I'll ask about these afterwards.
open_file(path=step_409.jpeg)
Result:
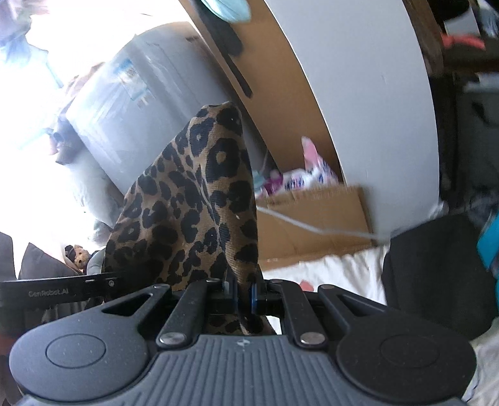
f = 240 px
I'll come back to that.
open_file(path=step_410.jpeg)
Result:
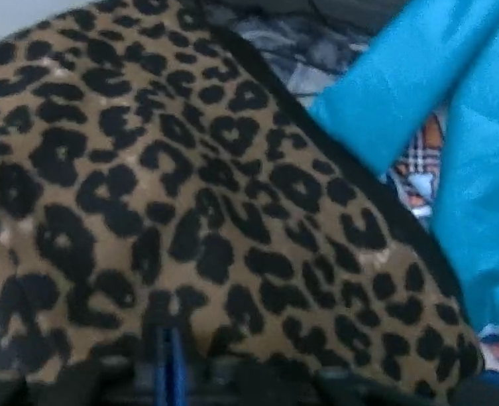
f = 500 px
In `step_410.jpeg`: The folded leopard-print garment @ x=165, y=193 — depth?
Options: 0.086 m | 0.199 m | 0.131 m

0.199 m

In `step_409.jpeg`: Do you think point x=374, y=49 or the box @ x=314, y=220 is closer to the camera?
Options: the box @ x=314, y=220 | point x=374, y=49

point x=374, y=49

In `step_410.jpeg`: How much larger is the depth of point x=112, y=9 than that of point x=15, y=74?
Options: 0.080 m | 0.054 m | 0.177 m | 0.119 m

0.054 m

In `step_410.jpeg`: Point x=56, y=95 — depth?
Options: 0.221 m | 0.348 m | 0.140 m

0.221 m

